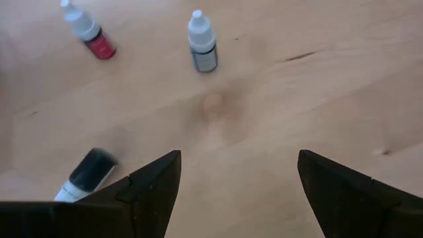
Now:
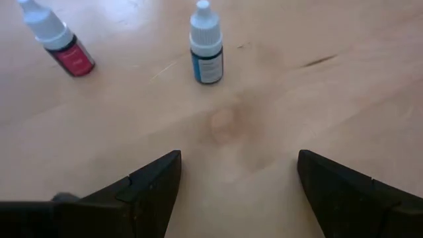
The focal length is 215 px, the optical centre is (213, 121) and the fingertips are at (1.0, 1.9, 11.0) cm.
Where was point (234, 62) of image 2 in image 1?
[228, 53]
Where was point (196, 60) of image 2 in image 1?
[194, 54]
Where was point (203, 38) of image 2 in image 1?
[198, 39]
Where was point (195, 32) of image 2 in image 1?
[192, 35]
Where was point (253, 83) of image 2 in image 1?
[242, 73]
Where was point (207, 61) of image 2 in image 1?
[203, 55]
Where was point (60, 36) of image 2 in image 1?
[90, 29]
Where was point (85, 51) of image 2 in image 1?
[109, 39]
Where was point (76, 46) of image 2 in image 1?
[102, 36]
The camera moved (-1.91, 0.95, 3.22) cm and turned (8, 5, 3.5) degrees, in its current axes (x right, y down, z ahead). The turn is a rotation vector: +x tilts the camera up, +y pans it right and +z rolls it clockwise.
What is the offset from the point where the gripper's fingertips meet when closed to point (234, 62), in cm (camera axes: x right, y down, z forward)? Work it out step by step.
Match in image 1: (228, 53)
Lens distortion: small
Corrected for the turn = (228, 53) rotated by (-8, -5, -3.5) degrees = (206, 85)
Shift in x = 206 - 234 = -28 px
Pixels from centre = 206 - 213 = -7 px
Depth = (focal length × move right - pixels from centre × move ahead) / shift = (215 × (-1.91) - (-7) × 3.22) / (-28) = (-410.65 - (-22.54)) / (-28) = -388.11 / (-28) = 13.9 cm
Right of the camera = (x - centre x) × depth / focal length = (234 - 213) × 13.9 / 215 = 1.4 cm
Down from the camera = (y - centre y) × depth / focal length = (62 - 121) × 13.9 / 215 = -3.8 cm
Offset = (right, down, depth) - fingertips = (1.4, -3.8, 13.9) - (1.0, 1.9, 11.0) = (0.4, -5.7, 2.9) cm
Is that point where the fingertips would close? no
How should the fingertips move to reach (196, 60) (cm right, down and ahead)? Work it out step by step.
Match in image 1: (194, 54)
Lens distortion: small
Corrected for the turn = (194, 54) rotated by (-8, -5, -3.5) degrees = (173, 87)
Shift in y = 87 - 60 = 27 px
Pixels from centre = 87 - 121 = -34 px
Depth = (focal length × move down - pixels from centre × move ahead) / shift = (215 × 0.95 - (-34) × 3.22) / 27 = (204.25 - (-109.48)) / 27 = 313.73 / 27 = 11.6 cm
Right of the camera = (x - centre x) × depth / focal length = (196 - 213) × 11.6 / 215 = -0.9 cm
Down from the camera = (y - centre y) × depth / focal length = (60 - 121) × 11.6 / 215 = -3.3 cm
Offset = (right, down, depth) - fingertips = (-0.9, -3.3, 11.6) - (1.0, 1.9, 11.0) = (-1.9, -5.2, 0.6) cm
Is that point where the fingertips would close? no
